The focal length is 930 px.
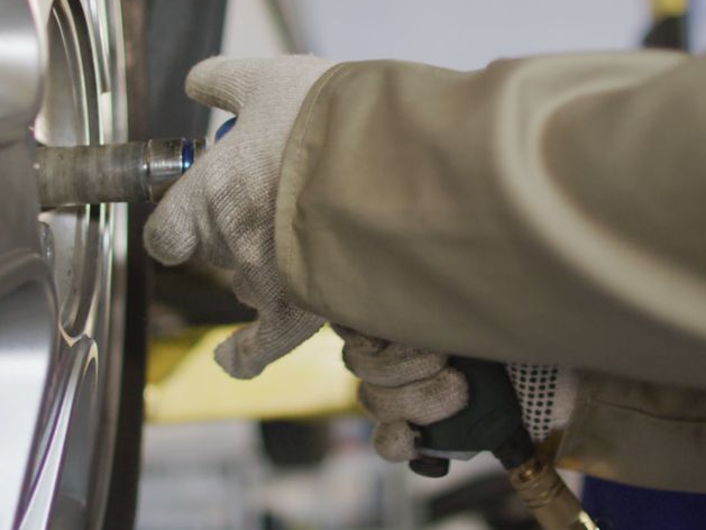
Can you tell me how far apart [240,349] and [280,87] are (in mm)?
192

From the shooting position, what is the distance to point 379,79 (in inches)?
20.6

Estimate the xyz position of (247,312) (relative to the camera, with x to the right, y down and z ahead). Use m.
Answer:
(-0.13, 0.06, 1.14)

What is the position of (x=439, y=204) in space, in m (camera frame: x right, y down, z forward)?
(0.04, -0.03, 0.47)

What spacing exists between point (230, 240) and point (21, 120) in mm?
134

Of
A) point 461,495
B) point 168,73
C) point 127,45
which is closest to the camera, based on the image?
point 127,45

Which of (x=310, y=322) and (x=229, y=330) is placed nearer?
(x=310, y=322)

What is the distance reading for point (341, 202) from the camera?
1.63 ft

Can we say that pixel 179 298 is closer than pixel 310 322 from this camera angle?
No

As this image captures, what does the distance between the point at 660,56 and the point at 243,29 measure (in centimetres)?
147

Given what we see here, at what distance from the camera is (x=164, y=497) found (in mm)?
2166

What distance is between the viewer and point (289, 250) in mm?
523

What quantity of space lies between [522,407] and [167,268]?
0.59m

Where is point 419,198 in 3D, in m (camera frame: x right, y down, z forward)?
(0.03, -0.03, 0.48)

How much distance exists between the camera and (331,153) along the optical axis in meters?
0.51

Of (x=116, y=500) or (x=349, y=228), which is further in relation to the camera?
(x=116, y=500)

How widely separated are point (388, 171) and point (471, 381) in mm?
204

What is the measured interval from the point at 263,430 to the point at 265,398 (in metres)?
0.63

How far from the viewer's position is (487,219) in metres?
0.45

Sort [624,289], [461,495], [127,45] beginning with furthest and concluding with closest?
[461,495] → [127,45] → [624,289]

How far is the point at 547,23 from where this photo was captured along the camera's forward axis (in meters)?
3.01

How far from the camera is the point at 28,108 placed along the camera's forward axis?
0.51m

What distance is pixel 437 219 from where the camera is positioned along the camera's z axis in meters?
0.47
